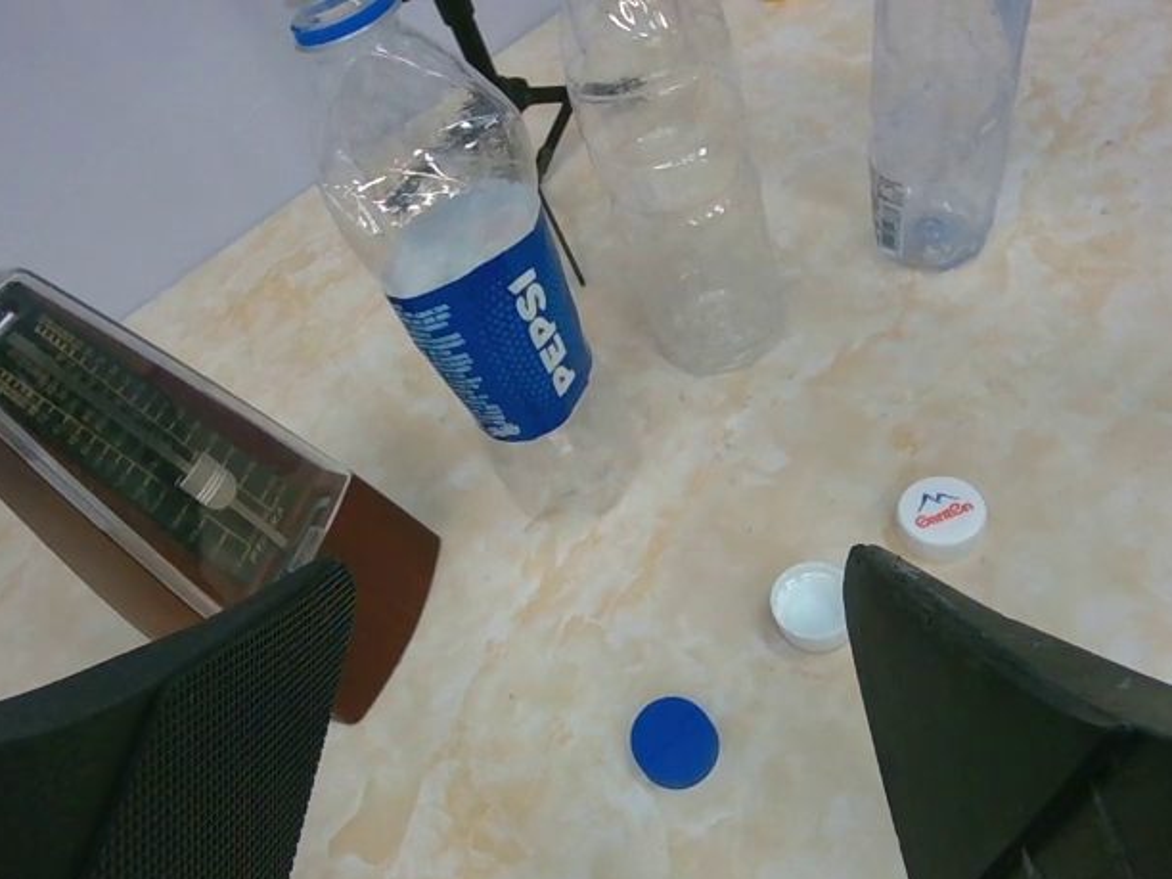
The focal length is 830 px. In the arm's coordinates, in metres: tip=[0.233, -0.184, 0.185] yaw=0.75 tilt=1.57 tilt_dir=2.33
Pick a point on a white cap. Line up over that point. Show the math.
White cap: pixel (939, 506)
Where the gripper would land: (758, 833)
Offset right in the picture ≈ 0.083 m
Offset up in the picture ≈ 0.106 m
Picture right, in the arm's axes = (cos(yaw), sin(yaw)) = (cos(0.75), sin(0.75)) = (0.732, 0.682)
Picture up, in the arm's axes = (-sin(yaw), cos(yaw)) = (-0.682, 0.732)
Move = offset right × picture right + offset up × picture up = 0.083 × (0.732, 0.682) + 0.106 × (-0.682, 0.732) = (-0.012, 0.134) m
Target = tip + move = (0.233, -0.184) + (-0.012, 0.134) = (0.221, -0.050) m
Length of the move = √((-0.012)² + 0.134²) = 0.135 m
Lined up to begin with (within 0.02 m)? 0.135 ≥ 0.02, so no
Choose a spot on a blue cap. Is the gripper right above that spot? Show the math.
Blue cap: pixel (673, 728)
Where the gripper would land: (758, 833)
Offset right in the picture ≈ -0.025 m
Offset up in the picture ≈ 0.035 m
Picture right, in the arm's axes = (cos(yaw), sin(yaw)) = (cos(0.75), sin(0.75)) = (0.732, 0.682)
Picture up, in the arm's axes = (-sin(yaw), cos(yaw)) = (-0.682, 0.732)
Move = offset right × picture right + offset up × picture up = -0.025 × (0.732, 0.682) + 0.035 × (-0.682, 0.732) = (-0.042, 0.009) m
Target = tip + move = (0.233, -0.184) + (-0.042, 0.009) = (0.191, -0.175) m
Length of the move = √((-0.042)² + 0.009²) = 0.043 m
Lined up (within 0.02 m)? 0.043 ≥ 0.02, so no
